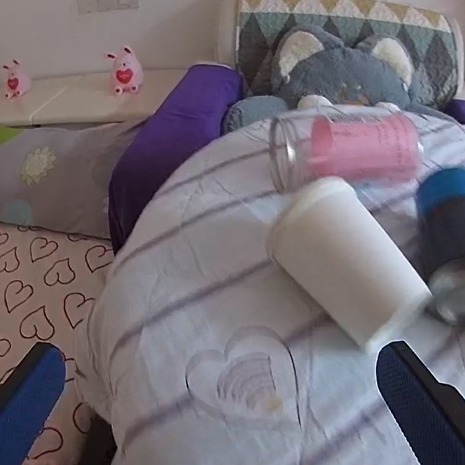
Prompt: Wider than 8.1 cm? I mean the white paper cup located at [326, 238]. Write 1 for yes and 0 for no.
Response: 0

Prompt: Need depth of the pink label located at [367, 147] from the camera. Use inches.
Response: 11.8 in

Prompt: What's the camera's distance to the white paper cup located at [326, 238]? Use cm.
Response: 21.2 cm

